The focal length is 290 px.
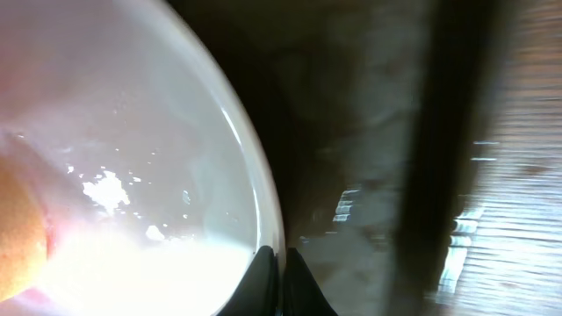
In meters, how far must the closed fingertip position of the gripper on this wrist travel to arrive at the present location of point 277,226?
0.012

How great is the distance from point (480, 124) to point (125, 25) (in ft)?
0.366

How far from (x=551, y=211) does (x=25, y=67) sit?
18.1cm

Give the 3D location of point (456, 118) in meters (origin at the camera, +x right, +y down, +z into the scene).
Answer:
(0.049, -0.011, 0.078)

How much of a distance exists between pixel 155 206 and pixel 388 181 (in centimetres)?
8.8

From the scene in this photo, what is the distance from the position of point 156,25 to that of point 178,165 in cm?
4.8

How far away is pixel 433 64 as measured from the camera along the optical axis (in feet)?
0.246

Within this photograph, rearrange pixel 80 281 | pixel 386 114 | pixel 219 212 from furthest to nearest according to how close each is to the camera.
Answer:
pixel 80 281 > pixel 219 212 > pixel 386 114

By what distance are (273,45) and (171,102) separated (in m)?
0.040

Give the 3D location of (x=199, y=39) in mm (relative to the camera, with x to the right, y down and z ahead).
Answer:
(-24, -36, 88)

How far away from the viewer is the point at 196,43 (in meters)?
0.088

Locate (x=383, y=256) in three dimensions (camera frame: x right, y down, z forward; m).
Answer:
(0.036, 0.034, 0.097)

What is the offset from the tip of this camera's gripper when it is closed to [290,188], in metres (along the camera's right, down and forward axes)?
(0.004, -0.024, 0.002)

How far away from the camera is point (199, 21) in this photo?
0.281ft

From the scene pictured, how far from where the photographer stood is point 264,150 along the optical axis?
9.5 centimetres

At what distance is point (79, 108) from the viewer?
0.352 ft

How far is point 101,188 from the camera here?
118mm

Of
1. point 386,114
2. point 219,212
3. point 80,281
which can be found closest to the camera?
point 386,114

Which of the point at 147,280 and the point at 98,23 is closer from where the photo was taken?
the point at 98,23

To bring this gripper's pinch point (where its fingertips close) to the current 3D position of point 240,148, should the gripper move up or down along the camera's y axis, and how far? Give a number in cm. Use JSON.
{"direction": "up", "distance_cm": 3.8}

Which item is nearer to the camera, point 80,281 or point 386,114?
point 386,114

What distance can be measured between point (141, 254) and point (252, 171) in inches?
2.68

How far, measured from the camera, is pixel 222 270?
0.377 ft

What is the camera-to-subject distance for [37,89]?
0.354 ft

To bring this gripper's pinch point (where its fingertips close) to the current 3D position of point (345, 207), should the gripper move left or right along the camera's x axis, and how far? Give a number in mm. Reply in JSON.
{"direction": "right", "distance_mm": 22}

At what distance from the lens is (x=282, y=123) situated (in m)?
0.090
